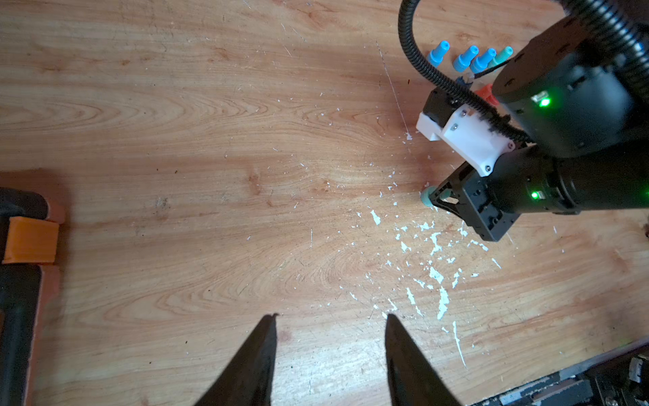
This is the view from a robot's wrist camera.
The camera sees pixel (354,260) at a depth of 11.5 in.
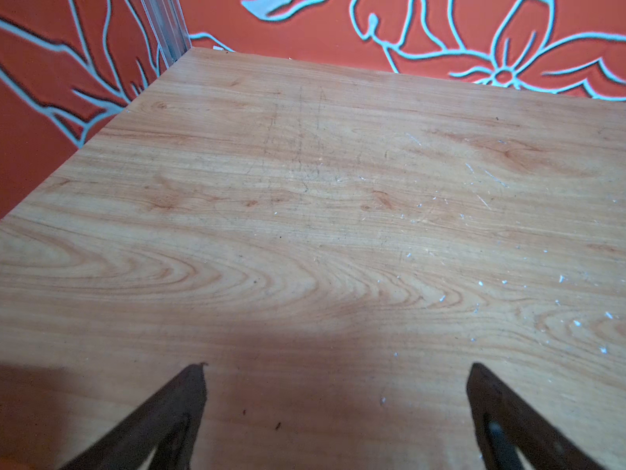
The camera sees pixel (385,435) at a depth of 5.3 in.
